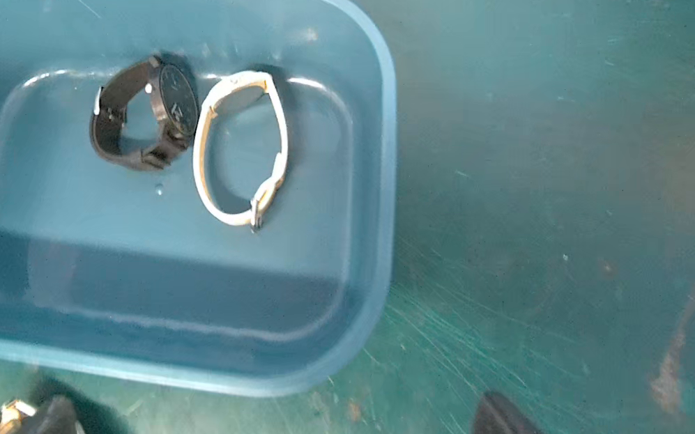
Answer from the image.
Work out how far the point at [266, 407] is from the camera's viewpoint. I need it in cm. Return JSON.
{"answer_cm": 23.2}
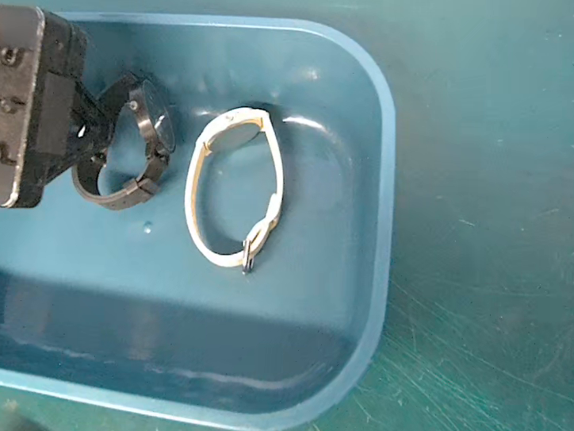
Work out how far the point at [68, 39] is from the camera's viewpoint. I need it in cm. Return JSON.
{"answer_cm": 18.4}
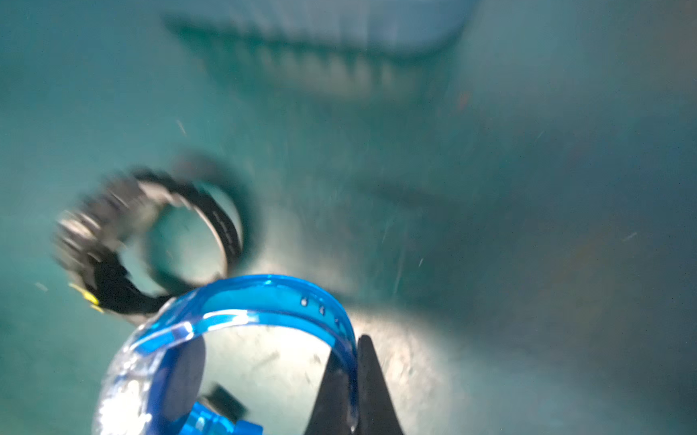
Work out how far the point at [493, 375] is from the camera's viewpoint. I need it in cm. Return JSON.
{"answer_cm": 15.3}
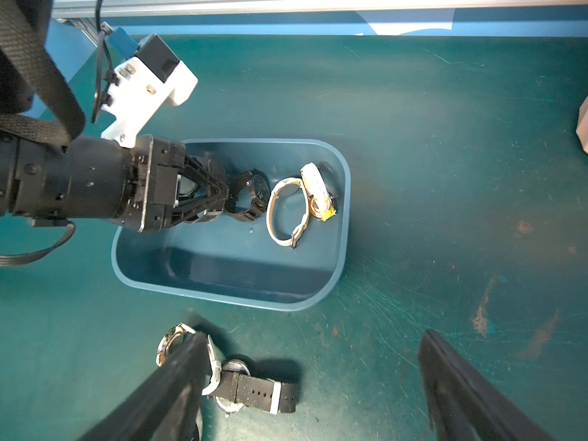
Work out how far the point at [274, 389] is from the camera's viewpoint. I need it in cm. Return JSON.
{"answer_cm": 22.4}
